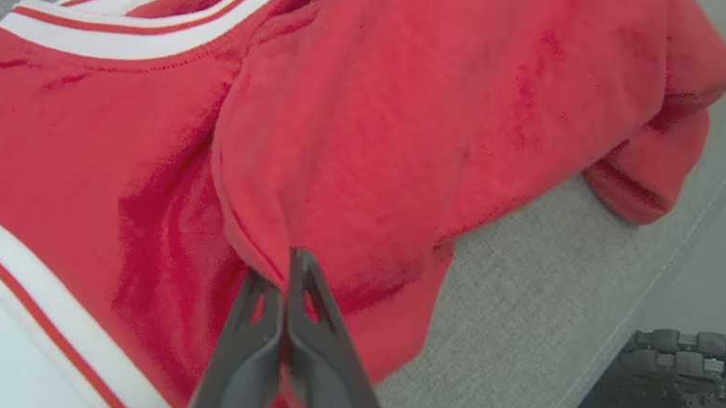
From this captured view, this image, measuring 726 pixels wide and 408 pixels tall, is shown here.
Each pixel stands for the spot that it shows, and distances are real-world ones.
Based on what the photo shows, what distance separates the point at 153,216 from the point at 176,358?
0.051 m

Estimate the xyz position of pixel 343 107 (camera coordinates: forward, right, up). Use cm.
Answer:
(14.2, -0.6, 2.9)

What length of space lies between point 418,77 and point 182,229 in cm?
9.4

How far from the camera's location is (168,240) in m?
0.155

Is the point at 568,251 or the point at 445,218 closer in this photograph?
the point at 445,218

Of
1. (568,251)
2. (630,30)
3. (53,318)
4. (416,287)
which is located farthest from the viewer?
(568,251)

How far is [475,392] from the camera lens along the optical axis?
188 millimetres

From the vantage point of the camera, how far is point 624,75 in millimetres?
198

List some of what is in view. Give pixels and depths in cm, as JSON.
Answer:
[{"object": "garment", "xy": [421, 96], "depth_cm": 15.2}]

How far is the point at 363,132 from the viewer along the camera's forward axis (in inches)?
5.65

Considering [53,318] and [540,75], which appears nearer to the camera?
[53,318]

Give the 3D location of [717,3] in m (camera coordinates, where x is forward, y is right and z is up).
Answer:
(0.317, 0.207, 0.118)

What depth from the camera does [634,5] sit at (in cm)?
19.6

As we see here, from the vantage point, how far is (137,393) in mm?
135

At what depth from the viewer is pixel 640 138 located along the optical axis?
223mm

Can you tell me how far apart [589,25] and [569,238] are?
0.088m

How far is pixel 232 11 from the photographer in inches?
7.52

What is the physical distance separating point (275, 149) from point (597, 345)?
16.8 centimetres
